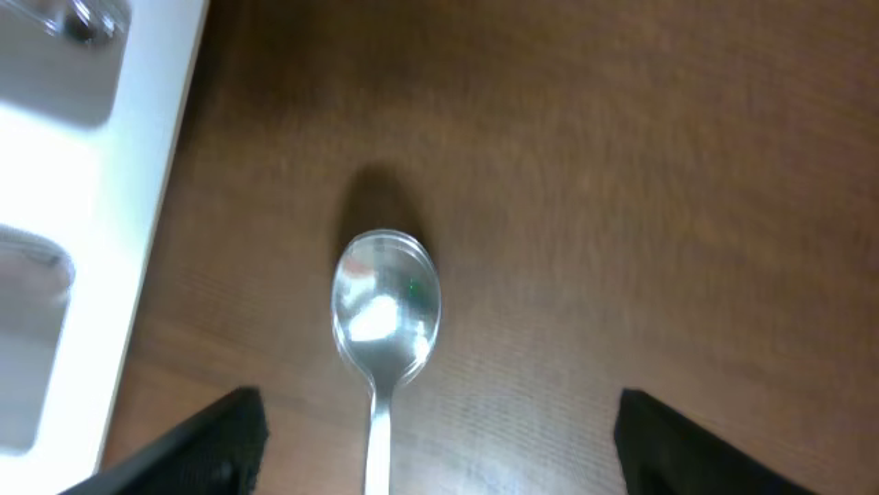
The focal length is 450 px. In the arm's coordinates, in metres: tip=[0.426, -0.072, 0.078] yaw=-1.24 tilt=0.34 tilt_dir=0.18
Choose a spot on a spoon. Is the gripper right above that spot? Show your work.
Spoon: at (386, 282)
Going straight down, the gripper lands at: (426, 318)
Error right in the image ≈ -0.014 m
Error up in the image ≈ 0.014 m
Image right, in the arm's axes = (cos(yaw), sin(yaw)) = (cos(-1.24), sin(-1.24)) = (0.325, -0.946)
Image up, in the arm's axes = (-sin(yaw), cos(yaw)) = (0.946, 0.325)
Move = error right × image right + error up × image up = -0.014 × (0.325, -0.946) + 0.014 × (0.946, 0.325) = (0.009, 0.018) m
Target = tip + move = (0.426, -0.072) + (0.009, 0.018) = (0.435, -0.054) m
Length of the move = √(0.009² + 0.018²) = 0.02012 m
Lined up (within 0.02 m)? 0.02012 ≥ 0.02, so no
